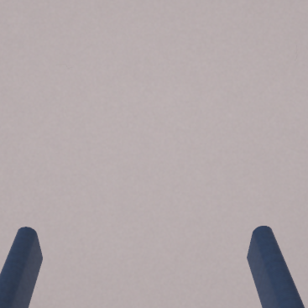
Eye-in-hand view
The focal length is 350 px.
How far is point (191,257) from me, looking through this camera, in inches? 10.4 in
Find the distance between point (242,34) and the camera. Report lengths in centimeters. 17.0 cm
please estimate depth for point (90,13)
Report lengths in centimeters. 16.1 cm
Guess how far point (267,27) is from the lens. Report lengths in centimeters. 16.8 cm
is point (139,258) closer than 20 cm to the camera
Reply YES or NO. NO
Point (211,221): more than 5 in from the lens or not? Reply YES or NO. YES
